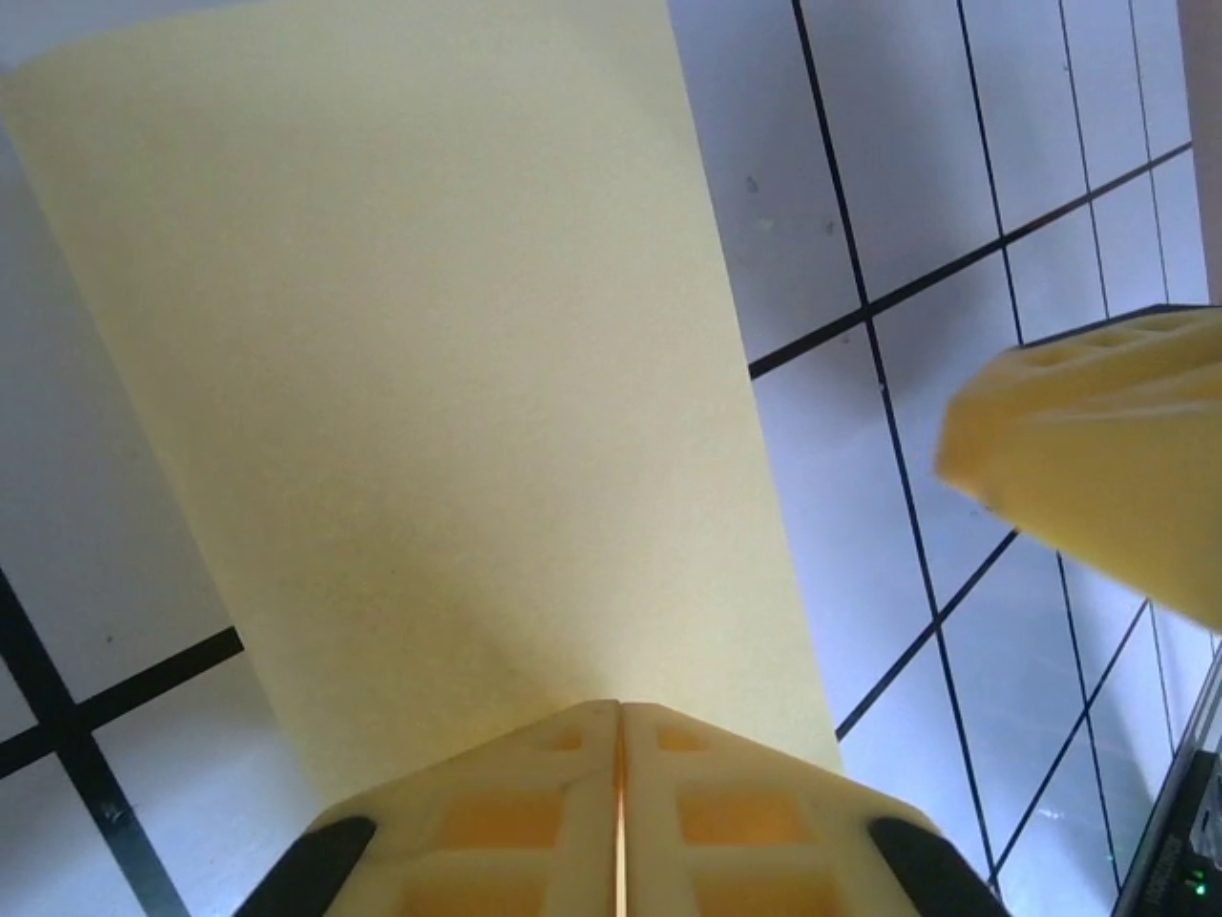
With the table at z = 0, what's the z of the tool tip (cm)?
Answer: 4.4 cm.
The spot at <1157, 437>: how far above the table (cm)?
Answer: 8.5 cm.
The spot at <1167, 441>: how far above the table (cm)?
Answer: 8.6 cm.
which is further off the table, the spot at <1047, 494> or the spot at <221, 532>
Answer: The spot at <1047, 494>.
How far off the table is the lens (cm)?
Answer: 11.5 cm.
